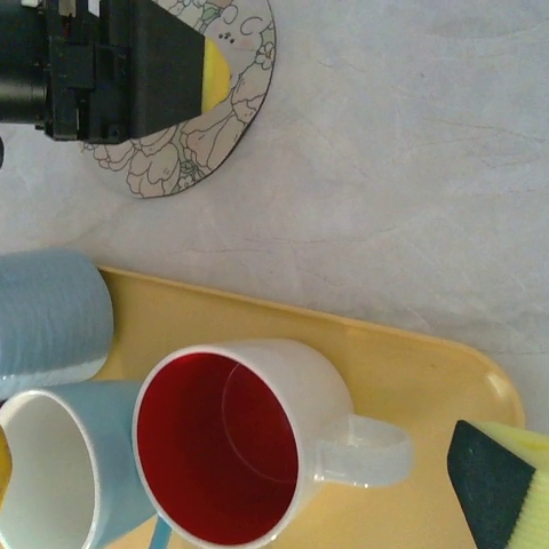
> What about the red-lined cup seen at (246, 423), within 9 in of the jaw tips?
Yes.
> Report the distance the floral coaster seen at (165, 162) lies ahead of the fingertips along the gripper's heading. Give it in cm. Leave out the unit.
25.4
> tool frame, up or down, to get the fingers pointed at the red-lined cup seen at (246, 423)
down
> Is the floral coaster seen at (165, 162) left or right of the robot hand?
left
